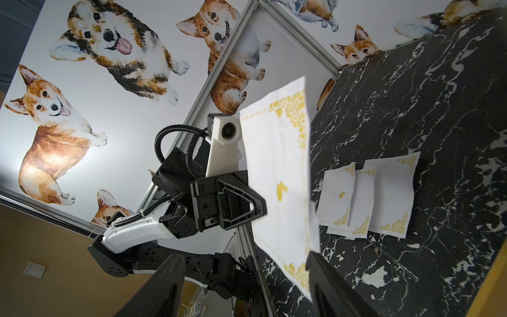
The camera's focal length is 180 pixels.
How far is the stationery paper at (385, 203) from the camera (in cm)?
33.0
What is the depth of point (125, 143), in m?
0.676
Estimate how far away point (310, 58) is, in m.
0.720
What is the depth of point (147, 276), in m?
0.835
